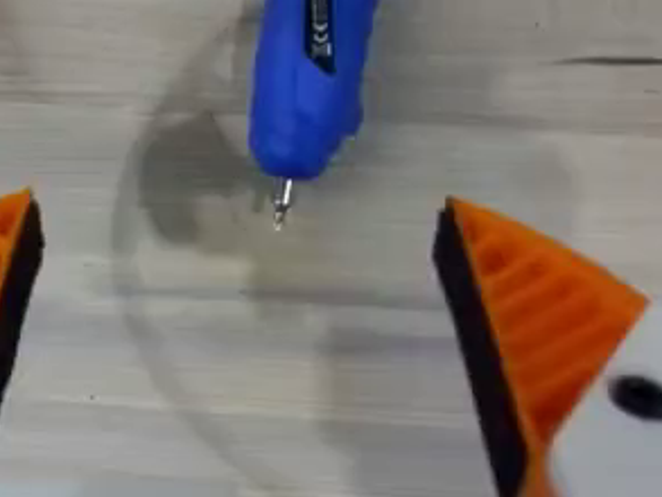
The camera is fifteen inches above the table.
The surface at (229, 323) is zero inches above the table.
